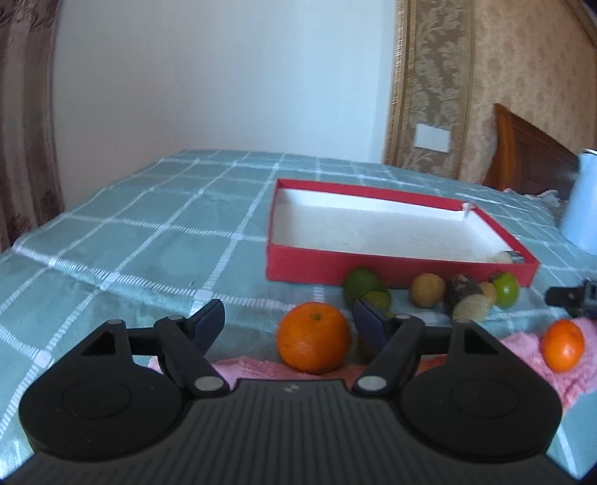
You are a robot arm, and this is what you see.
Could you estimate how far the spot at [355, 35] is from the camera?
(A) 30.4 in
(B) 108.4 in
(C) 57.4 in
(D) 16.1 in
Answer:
(A)
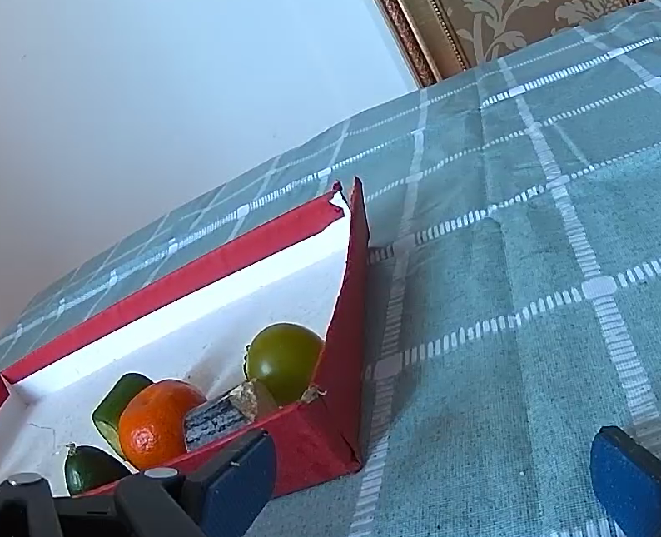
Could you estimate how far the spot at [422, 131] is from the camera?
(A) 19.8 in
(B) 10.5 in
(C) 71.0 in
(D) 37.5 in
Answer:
(A)
